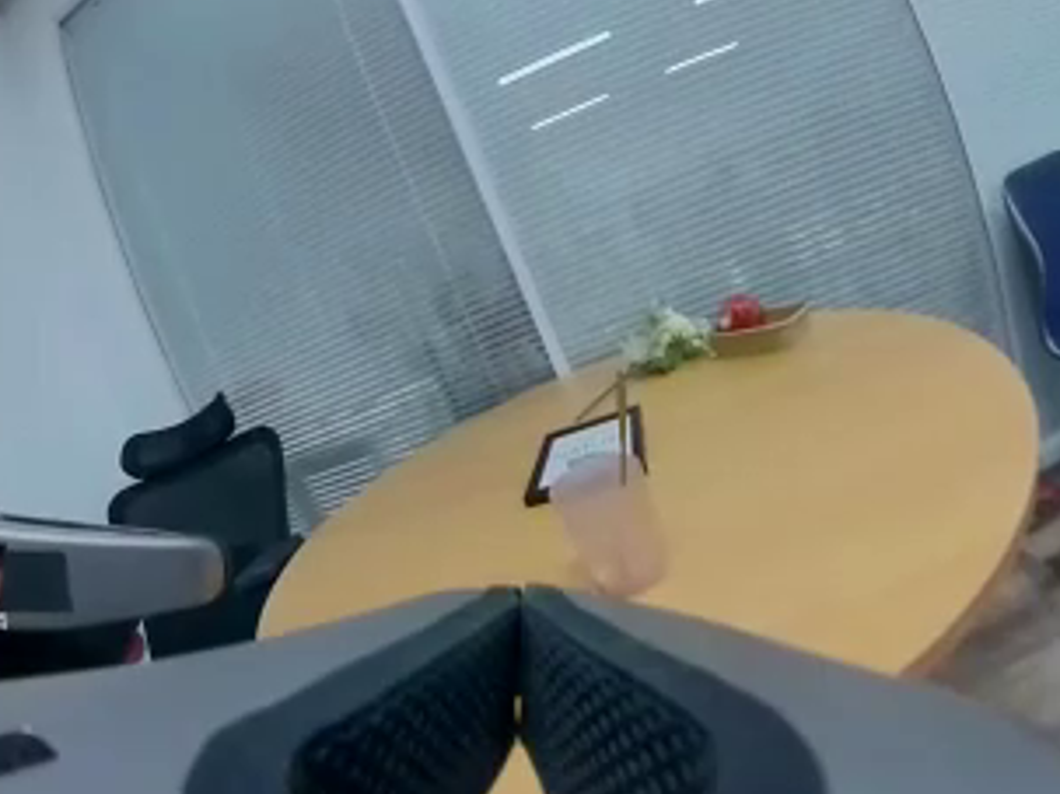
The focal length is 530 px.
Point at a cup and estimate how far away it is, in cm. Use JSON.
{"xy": [603, 498], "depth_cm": 37.8}
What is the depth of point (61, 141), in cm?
133.1
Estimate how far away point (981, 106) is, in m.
0.931
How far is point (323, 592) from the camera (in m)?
0.597
